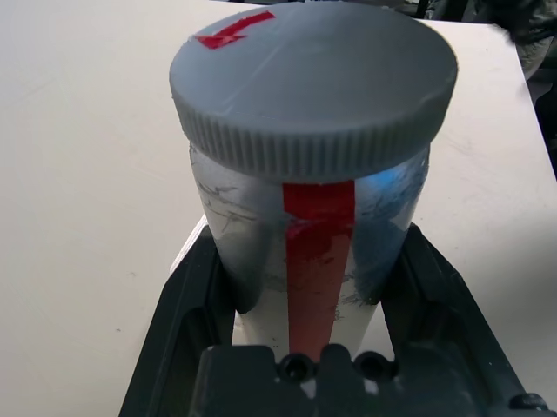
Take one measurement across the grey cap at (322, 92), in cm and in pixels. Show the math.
Actual size ≈ 4.7 cm
Endpoints: (172, 92), (452, 92)
Size in pixels = 452 - 172 = 280 px
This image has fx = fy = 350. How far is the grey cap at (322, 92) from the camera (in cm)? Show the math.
Distance from the camera = focal length × actual size / size in pixels = 350 × 4.7 / 280 = 5.9 cm
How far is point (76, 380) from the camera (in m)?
0.196
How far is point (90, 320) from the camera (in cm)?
22.0
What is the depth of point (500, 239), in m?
0.280
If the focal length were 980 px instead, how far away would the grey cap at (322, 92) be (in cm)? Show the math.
Distance from the camera = focal length × actual size / size in pixels = 980 × 4.7 / 280 = 16.4 cm
